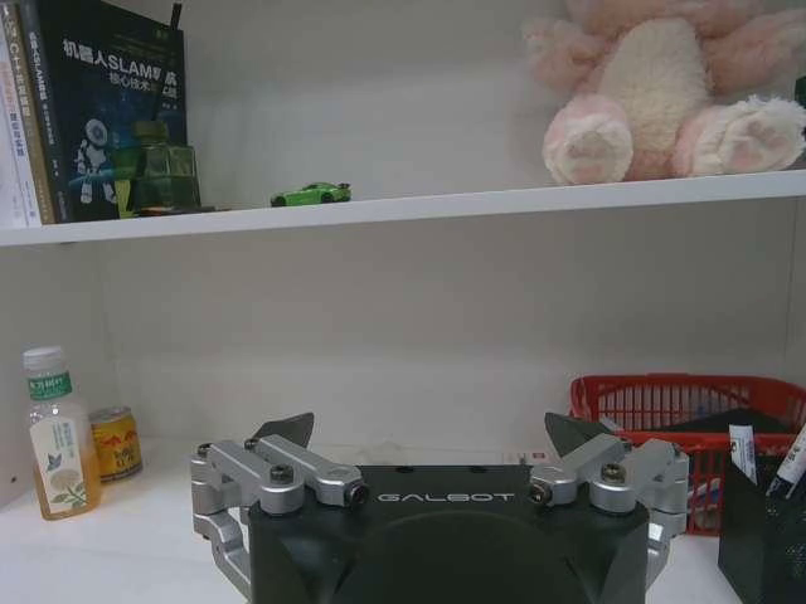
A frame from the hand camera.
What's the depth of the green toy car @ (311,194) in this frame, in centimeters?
49.0
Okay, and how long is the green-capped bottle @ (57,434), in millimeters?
205
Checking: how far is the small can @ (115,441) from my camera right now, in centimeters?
65.8
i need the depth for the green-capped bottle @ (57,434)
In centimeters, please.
57.6
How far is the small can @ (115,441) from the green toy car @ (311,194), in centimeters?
44.7
